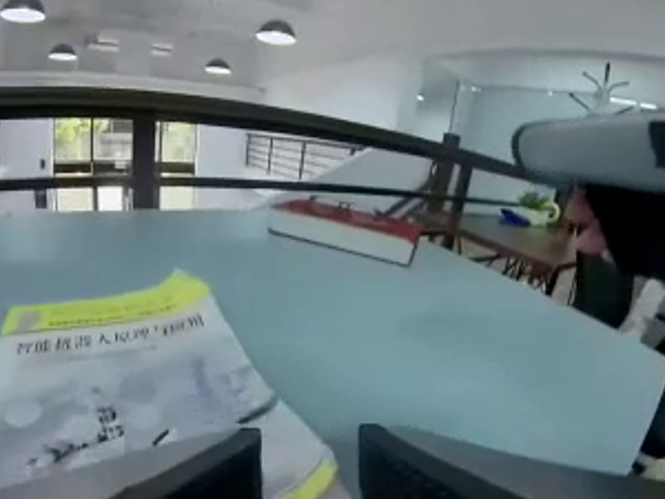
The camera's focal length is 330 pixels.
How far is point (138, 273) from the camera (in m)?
0.399
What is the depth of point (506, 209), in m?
1.573
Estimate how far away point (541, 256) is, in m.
0.949
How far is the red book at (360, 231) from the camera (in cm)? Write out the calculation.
Physical size ≈ 27.3 cm
Endpoints: (271, 210), (416, 245)
Size in the image = √((416 − 271)² + (245 − 210)²) = 149 px
Distance from the camera = focal length × physical size / size in the image = 330 × 27.3 / 149 = 60.5 cm
